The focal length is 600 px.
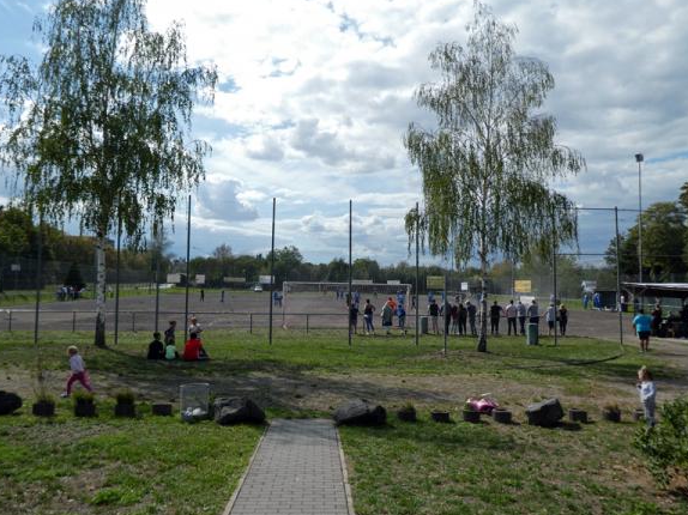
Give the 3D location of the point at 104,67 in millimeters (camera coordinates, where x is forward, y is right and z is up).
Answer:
(19289, -7655, 6082)

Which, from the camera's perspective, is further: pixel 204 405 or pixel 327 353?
pixel 327 353

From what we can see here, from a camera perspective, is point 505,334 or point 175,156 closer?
point 175,156

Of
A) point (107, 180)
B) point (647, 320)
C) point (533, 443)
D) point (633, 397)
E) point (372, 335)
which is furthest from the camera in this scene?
point (372, 335)

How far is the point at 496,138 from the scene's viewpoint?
2231 cm

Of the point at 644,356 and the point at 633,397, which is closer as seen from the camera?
the point at 633,397

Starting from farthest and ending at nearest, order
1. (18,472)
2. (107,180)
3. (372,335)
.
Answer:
(372,335) → (107,180) → (18,472)

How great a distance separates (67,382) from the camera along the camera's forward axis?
12933 millimetres

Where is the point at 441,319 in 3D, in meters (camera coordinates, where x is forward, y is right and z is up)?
(37.30, 6.04, -3.82)

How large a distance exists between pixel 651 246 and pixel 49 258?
74.6 metres

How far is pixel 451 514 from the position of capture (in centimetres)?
614

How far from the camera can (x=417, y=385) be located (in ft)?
48.9

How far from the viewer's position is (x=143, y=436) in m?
8.96

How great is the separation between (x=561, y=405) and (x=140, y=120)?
1492 cm

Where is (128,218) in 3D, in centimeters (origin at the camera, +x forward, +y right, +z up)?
(1926, -687, 124)

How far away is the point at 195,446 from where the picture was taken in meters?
8.45

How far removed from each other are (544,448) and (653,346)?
61.7ft

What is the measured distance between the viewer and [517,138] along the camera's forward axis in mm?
22030

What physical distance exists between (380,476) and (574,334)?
26.8 m

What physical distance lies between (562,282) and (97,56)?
2095 inches

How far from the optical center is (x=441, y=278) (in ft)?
76.8

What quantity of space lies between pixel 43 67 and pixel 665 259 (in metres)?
68.9

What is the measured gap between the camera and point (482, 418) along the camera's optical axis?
1125 centimetres
